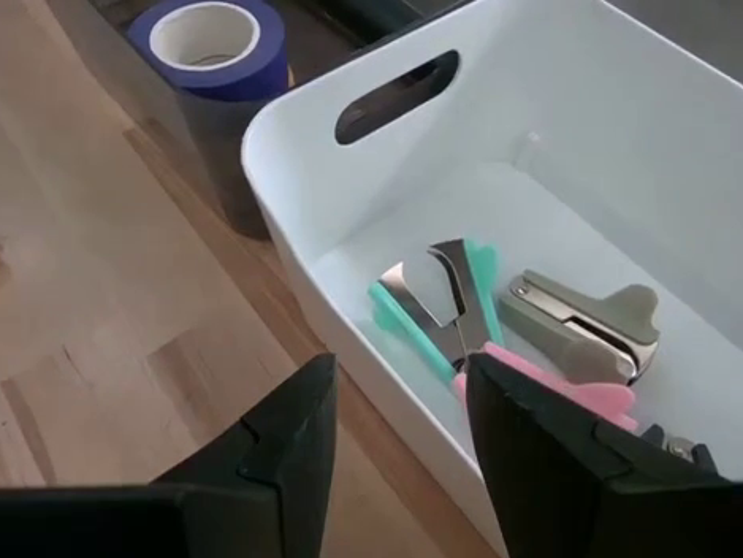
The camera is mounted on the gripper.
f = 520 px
Seen from the camera, does reaching the teal staple remover at pixel (441, 336) from its left put the hand between the grey staple remover at pixel (580, 317) and the teal staple remover at pixel (441, 336)?
No.
If the teal staple remover at pixel (441, 336) and the purple tape roll were packed in a box in reverse order from how the photo shows them, which side would the purple tape roll be on, right or left?
Right.
Which way would you flick the grey staple remover at pixel (580, 317), left or right from the camera's view, to shrink its gap to the purple tape roll?
Left.
Which of the purple tape roll or the teal staple remover at pixel (441, 336) has the larger y coordinate if y increases downward in the image?
The teal staple remover.
